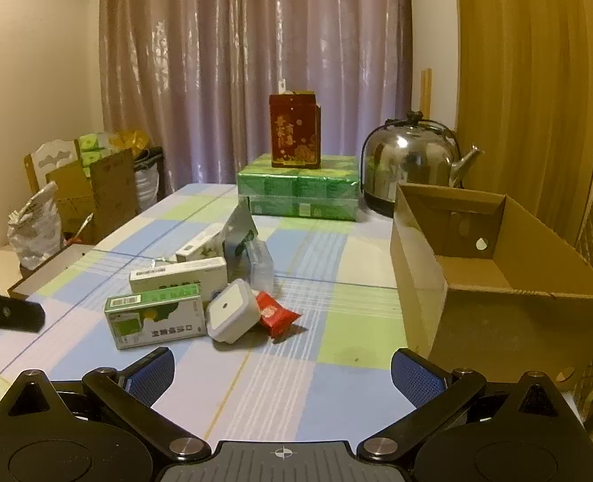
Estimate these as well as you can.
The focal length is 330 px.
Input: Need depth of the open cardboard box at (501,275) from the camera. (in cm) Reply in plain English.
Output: I'd estimate 50.4 centimeters.
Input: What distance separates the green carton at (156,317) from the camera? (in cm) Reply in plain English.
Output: It's about 34.4 centimeters away.
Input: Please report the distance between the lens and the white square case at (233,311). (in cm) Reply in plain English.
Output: Looks like 34.9 centimeters.
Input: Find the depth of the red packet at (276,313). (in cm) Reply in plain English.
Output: The depth is 38.1 centimeters.
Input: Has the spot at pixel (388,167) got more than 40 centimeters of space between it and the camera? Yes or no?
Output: Yes.
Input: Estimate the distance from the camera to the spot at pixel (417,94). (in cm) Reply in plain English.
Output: Approximately 129.2 centimeters.
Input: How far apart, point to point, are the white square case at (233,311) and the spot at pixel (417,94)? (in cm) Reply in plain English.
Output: 133.2 centimeters
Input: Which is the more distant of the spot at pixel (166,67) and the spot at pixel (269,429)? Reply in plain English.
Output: The spot at pixel (166,67) is further away.
